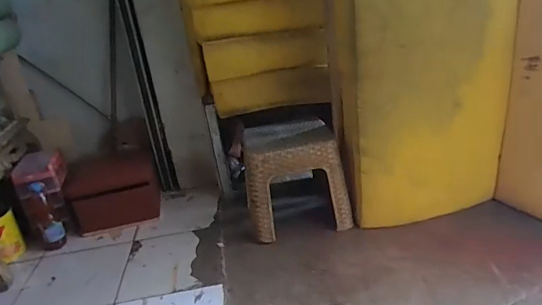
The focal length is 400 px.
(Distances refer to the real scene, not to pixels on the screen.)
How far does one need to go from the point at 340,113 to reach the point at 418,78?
0.864ft

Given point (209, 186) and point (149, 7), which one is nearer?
point (149, 7)

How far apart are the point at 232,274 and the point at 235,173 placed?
516mm

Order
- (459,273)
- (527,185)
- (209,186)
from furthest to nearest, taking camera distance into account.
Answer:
(209,186)
(527,185)
(459,273)

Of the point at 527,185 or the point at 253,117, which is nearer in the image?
the point at 527,185

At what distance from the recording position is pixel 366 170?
1170 mm

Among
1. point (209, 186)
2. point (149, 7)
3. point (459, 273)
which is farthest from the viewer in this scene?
point (209, 186)

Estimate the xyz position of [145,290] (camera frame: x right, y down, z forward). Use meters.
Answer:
(-0.339, 0.374, 1.096)

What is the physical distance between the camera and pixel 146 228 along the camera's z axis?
4.532 ft

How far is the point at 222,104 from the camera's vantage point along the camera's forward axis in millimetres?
1374

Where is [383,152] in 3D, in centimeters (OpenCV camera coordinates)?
(32.0, 0.1, 114.8)

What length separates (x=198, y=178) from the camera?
5.233 ft

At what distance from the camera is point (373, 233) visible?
119.8cm

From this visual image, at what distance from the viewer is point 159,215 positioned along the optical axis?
147.6 centimetres

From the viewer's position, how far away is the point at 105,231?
1371 mm

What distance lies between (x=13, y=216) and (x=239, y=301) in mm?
830

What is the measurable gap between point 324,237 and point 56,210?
3.022 ft

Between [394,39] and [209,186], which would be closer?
[394,39]

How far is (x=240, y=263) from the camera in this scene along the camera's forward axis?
1.180 metres

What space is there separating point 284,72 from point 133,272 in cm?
78.9

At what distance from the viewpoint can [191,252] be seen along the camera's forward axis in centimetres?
122.9

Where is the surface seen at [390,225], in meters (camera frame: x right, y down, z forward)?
(0.364, 0.221, 1.231)

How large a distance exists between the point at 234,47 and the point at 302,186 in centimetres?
58.2
